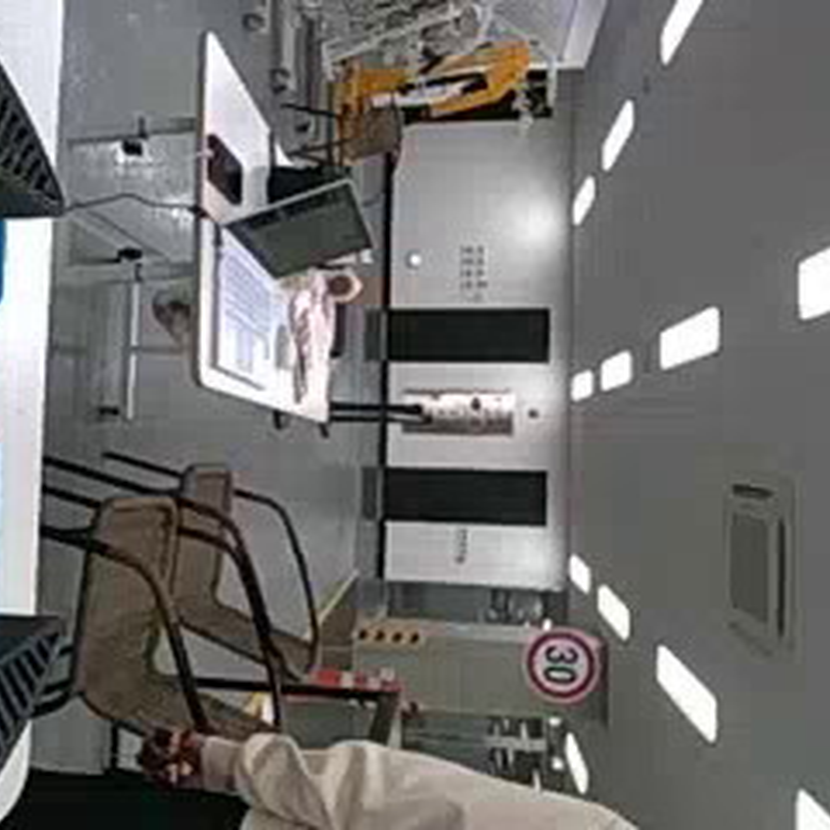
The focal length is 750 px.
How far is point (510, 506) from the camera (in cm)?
831.2
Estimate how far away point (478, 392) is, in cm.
818.2
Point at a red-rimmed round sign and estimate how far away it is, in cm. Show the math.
Pixel: (561, 662)
Opposite edges: (527, 667), (600, 667)
Size in the image = 600 - 527 = 73 px
Actual size: about 44.8 cm
Distance = focal length * actual size / size in the image = 750 * 44.8 / 73 = 460.3 cm
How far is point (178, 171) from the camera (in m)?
3.043
